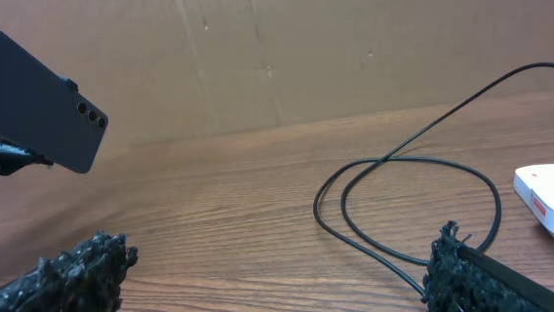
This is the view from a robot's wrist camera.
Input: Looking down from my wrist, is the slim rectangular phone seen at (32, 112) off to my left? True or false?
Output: True
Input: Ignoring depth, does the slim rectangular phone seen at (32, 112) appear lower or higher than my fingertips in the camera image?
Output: The slim rectangular phone seen at (32, 112) is higher in the camera image.
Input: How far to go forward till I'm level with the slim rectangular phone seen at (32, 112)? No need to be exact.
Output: Roughly 20 cm ahead of the tips.
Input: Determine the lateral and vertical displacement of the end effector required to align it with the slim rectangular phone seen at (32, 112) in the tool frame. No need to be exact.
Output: The gripper should go 23 cm left and 3 cm down.
